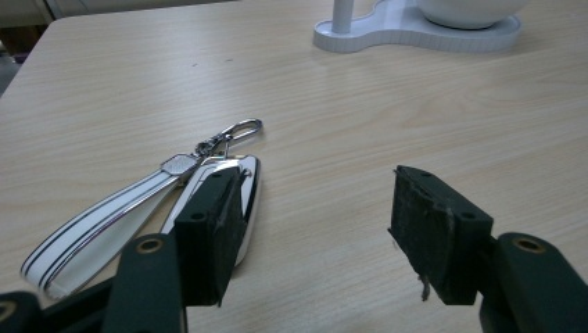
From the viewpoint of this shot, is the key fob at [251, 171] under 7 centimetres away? no
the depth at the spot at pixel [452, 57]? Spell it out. thirty-one centimetres
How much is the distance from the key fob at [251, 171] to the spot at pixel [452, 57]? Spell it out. twenty-six centimetres
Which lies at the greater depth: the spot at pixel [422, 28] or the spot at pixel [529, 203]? the spot at pixel [422, 28]
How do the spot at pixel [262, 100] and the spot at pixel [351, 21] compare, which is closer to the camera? the spot at pixel [262, 100]
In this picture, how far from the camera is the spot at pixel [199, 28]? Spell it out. thirty-six centimetres
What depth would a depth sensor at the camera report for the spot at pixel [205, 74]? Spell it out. twenty-seven centimetres
